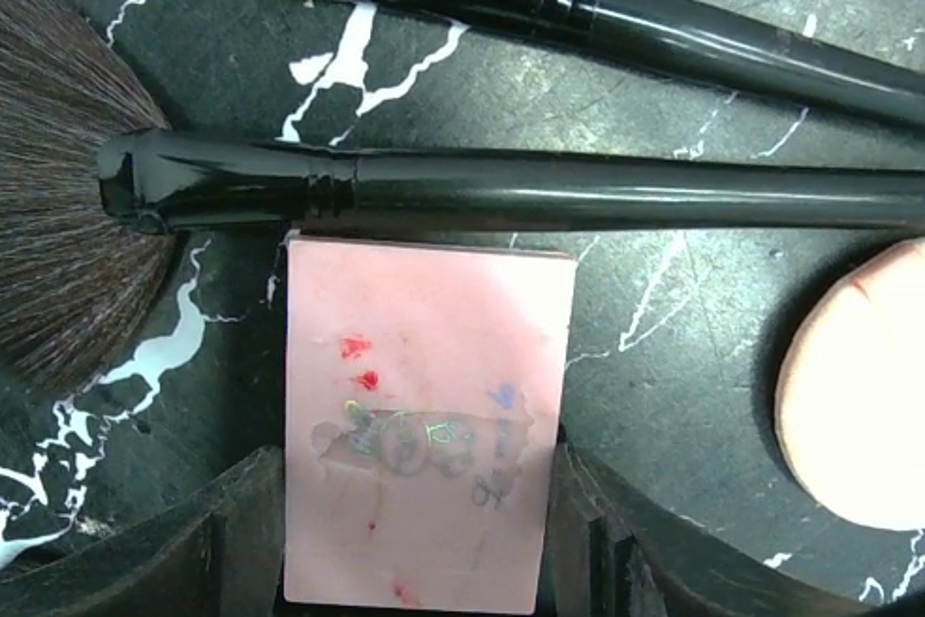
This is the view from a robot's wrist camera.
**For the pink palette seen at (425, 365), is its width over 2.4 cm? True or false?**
True

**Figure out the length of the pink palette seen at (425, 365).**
That's around 7 cm.

